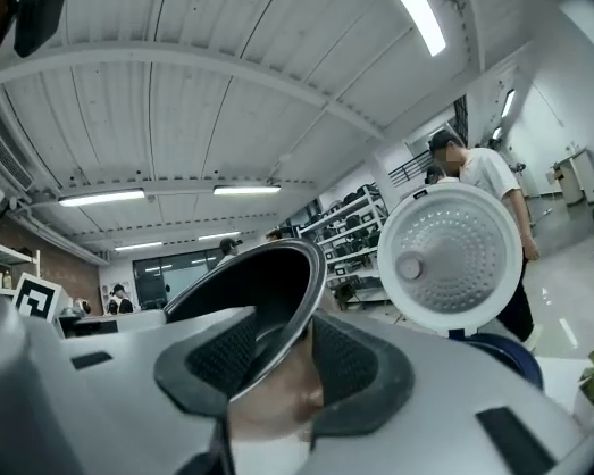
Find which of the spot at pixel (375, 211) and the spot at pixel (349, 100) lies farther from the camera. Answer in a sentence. For the spot at pixel (375, 211) versus the spot at pixel (349, 100), the deeper object is the spot at pixel (375, 211).
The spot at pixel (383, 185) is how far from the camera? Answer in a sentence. From the viewpoint of this photo, the spot at pixel (383, 185) is 2.81 m away.
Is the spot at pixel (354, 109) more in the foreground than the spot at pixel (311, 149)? Yes
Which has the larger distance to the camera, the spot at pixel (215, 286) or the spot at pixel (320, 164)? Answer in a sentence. Between the spot at pixel (320, 164) and the spot at pixel (215, 286), the one that lies farther from the camera is the spot at pixel (320, 164).
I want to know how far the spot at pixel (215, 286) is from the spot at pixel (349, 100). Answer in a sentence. In the real scene, the spot at pixel (215, 286) and the spot at pixel (349, 100) are separated by 2.57 m, point to point.
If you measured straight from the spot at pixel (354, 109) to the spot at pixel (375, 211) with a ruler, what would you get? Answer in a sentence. From the spot at pixel (354, 109) to the spot at pixel (375, 211) it is 1.55 m.
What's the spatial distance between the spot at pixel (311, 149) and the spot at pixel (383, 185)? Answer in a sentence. The 3D distance between the spot at pixel (311, 149) and the spot at pixel (383, 185) comes to 1.41 m.
